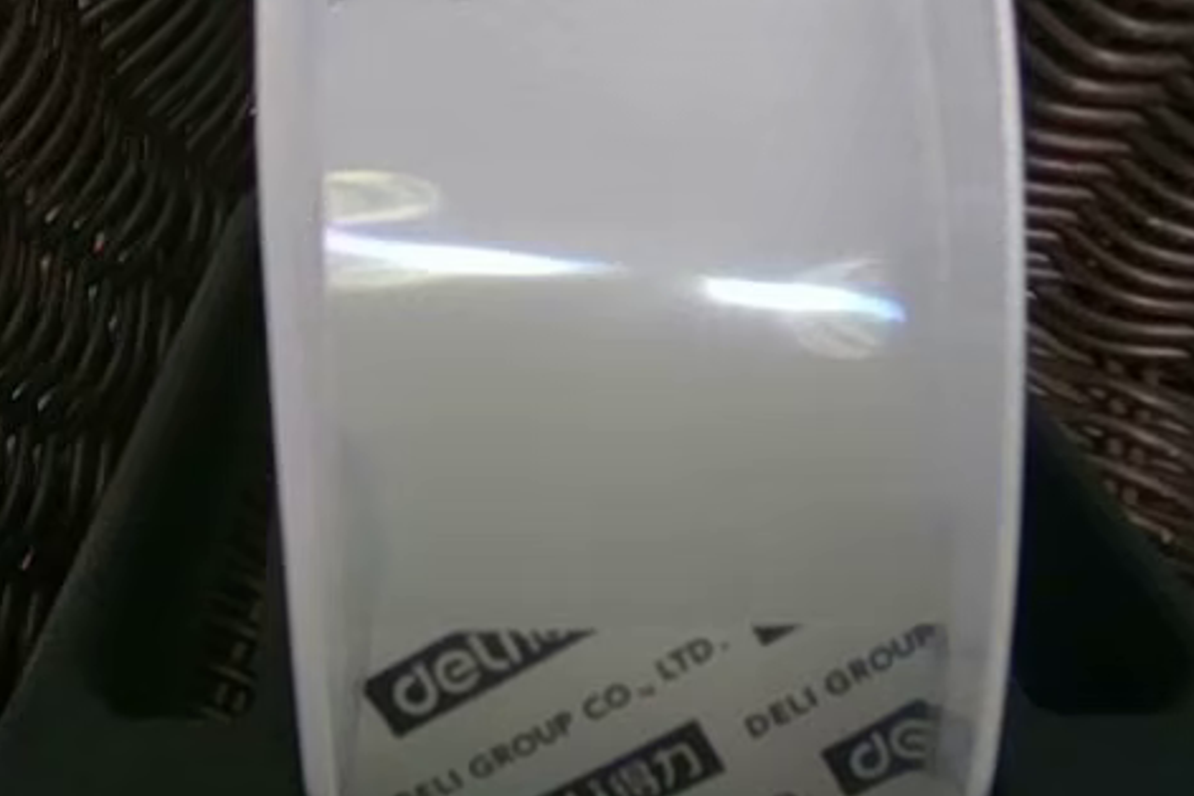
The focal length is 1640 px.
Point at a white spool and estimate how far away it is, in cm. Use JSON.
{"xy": [637, 16], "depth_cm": 7.8}
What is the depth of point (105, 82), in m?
0.204
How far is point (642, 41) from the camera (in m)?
0.077
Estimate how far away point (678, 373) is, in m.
0.072
